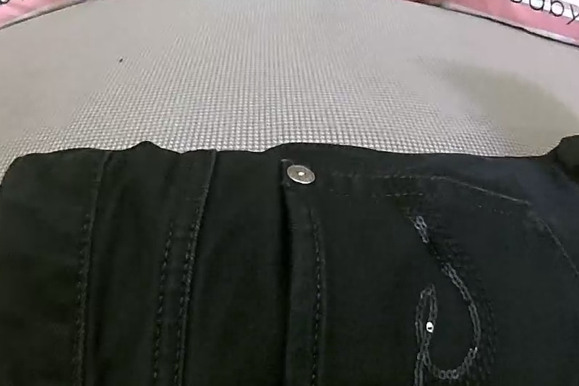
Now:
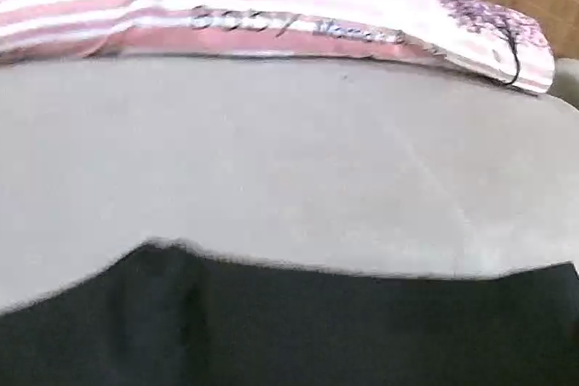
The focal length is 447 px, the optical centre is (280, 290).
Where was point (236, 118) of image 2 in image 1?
[564, 80]
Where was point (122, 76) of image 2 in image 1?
[458, 25]
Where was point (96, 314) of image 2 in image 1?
[569, 181]
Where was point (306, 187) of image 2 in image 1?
out of view
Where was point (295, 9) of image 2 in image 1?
out of view
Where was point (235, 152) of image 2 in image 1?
[578, 104]
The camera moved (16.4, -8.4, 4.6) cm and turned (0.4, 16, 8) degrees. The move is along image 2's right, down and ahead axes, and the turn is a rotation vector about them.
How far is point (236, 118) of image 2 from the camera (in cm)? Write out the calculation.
In image 1: (564, 80)
Lens distortion: too large to triangulate
Depth by eye: about 31.6 cm
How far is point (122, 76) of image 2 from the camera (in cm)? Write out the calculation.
In image 1: (458, 25)
Lens distortion: too large to triangulate
Depth by eye: about 32.7 cm
